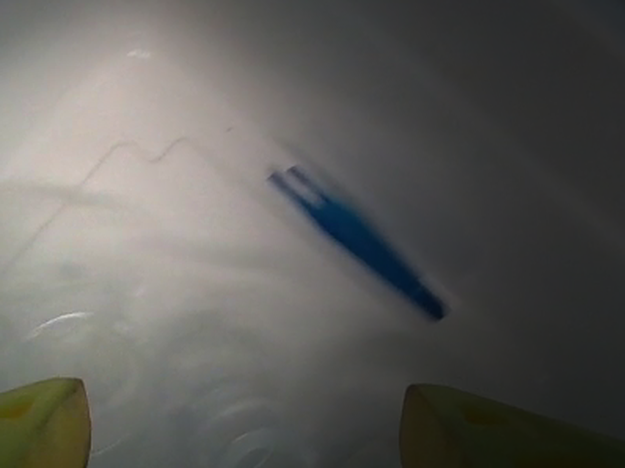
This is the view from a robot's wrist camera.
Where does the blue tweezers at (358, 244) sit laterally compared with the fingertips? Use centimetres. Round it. right 5
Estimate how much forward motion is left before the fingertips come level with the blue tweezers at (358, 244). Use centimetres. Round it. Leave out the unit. 18
